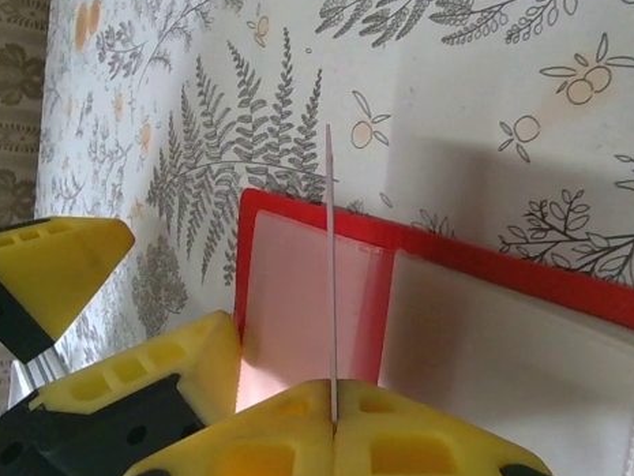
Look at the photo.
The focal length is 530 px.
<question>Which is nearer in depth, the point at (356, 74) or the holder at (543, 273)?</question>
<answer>the holder at (543, 273)</answer>
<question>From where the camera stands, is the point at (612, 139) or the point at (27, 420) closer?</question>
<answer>the point at (612, 139)</answer>
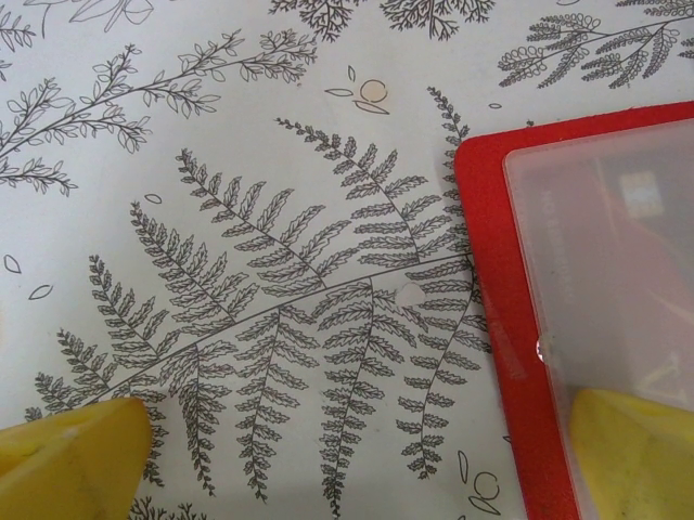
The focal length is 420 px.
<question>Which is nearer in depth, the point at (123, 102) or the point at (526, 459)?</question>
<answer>the point at (526, 459)</answer>
